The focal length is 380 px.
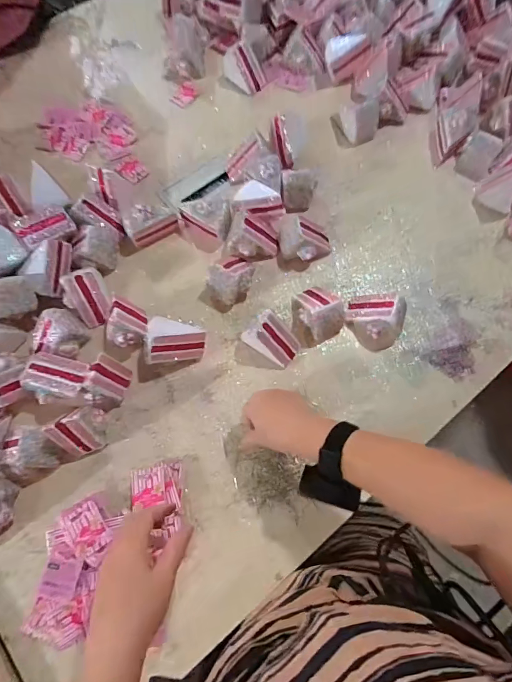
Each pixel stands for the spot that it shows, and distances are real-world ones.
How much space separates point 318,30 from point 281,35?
8.2 cm

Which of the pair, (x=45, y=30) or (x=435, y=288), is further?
(x=45, y=30)

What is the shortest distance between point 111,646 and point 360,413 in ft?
1.39

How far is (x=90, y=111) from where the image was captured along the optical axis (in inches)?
30.04

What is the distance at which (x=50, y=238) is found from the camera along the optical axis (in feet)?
1.94

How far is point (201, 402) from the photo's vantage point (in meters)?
0.58

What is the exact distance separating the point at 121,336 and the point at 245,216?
0.27 m

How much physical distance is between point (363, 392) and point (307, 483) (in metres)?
0.22

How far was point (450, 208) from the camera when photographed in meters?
0.69

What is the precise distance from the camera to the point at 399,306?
577mm

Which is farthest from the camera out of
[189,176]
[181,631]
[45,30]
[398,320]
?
[45,30]

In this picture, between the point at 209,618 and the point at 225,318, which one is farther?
the point at 225,318

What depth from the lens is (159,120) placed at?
2.511ft

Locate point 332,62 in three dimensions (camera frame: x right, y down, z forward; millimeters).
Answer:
(154, -558, 761)

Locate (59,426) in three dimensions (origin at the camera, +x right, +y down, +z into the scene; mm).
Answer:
(-253, 110, 491)

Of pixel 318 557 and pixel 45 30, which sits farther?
pixel 45 30

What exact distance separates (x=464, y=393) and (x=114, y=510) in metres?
0.55

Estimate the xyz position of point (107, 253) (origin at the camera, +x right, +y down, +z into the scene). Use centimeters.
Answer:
(-24.9, -14.7, 63.6)

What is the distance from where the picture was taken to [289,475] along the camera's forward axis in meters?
0.55

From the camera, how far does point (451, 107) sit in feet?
2.49

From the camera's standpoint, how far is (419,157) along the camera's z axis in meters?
0.74

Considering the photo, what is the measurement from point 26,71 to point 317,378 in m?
0.90

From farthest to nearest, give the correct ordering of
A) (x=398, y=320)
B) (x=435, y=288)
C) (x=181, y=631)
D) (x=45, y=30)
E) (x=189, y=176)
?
(x=45, y=30) → (x=189, y=176) → (x=435, y=288) → (x=398, y=320) → (x=181, y=631)
